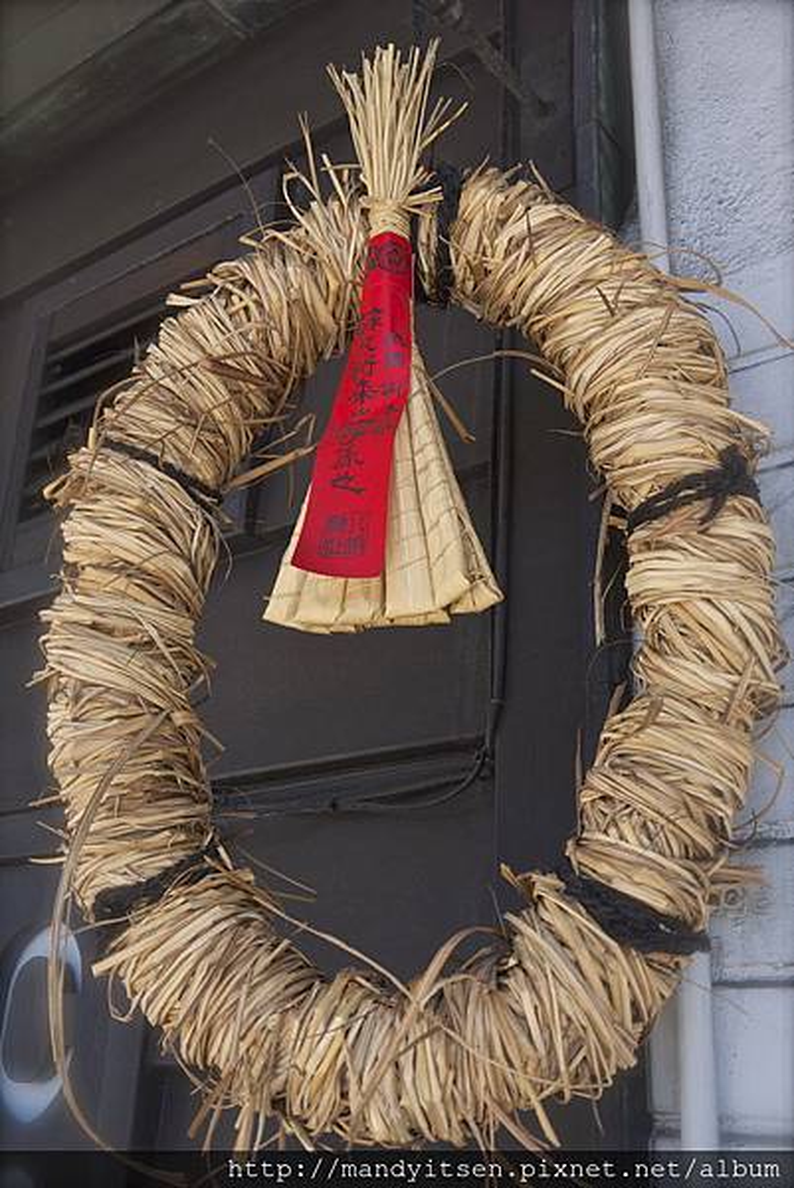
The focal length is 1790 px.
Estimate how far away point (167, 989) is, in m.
1.034
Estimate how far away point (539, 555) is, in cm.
137.6
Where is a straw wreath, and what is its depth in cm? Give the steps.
Location: (630, 785)
Endpoints: (353, 1141), (472, 175)
Size in pixels = √((472 - 353)² + (1141 - 175)²) = 973 px
True size ≈ 58.1 cm
Distance from the camera = focal length × true size / size in pixels = 1790 × 58.1 / 973 = 106.9 cm
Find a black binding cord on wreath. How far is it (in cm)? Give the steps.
Location: (630, 917)
Endpoints: (555, 872), (701, 951)
Size in pixels = √((701 - 555)² + (951 - 872)²) = 166 px
True size ≈ 9.1 cm
Distance from the camera = focal length × true size / size in pixels = 1790 × 9.1 / 166 = 98.1 cm
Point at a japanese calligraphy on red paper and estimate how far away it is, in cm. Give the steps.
Location: (363, 426)
Endpoints: (335, 573), (398, 236)
Size in pixels = √((398 - 335)² + (573 - 236)²) = 343 px
True size ≈ 22.4 cm
Distance from the camera = focal length × true size / size in pixels = 1790 × 22.4 / 343 = 116.9 cm
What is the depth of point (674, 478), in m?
1.071
